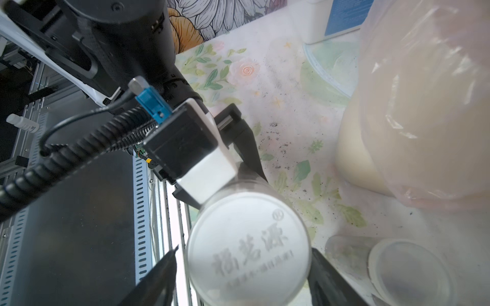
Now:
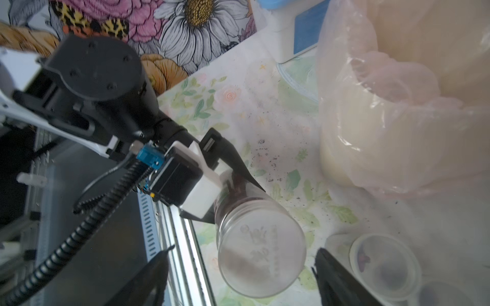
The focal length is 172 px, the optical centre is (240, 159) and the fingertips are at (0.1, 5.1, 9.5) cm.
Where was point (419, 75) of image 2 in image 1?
out of view
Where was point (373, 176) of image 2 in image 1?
[413, 175]
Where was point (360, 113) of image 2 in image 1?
[432, 84]
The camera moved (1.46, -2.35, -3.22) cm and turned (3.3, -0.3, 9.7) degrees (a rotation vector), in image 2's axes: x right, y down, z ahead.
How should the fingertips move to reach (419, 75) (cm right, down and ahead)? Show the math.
Same point in image 1: out of view, so can't triangulate
Depth by eye ≈ 14.1 cm
Right of the camera ≈ 14.7 cm
Down from the camera ≈ -6.5 cm
From the fingertips = (right, down, depth) − fingertips = (14.7, -6.5, 14.1) − (0.1, 5.1, 9.5) = (14.6, -11.6, 4.6) cm
Would the fingertips close on that exact spot? no
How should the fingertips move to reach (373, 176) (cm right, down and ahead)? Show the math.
Same point in image 1: (413, 175)
Lens distortion: small
With the camera's turn undone = (413, 175) rotated by (-3.3, 0.3, -9.7) degrees = (416, 155)
Disparity in x = 416 − 373 = 43 px
Pixels from centre = 416 − 240 = 176 px
Depth = (focal length × move right − pixels from centre × move ahead) ÷ disparity = (172 × 1.46 − 176 × (-3.22)) ÷ 43 = (251.12 − (-566.72)) ÷ 43 = 817.84 ÷ 43 = 19.0 cm
Right of the camera ≈ 14.8 cm
Down from the camera ≈ 1.7 cm
From the fingertips = (right, down, depth) − fingertips = (14.8, 1.7, 19.0) − (0.1, 5.1, 9.5) = (14.7, -3.4, 9.5) cm
Would the fingertips close on that exact spot? no
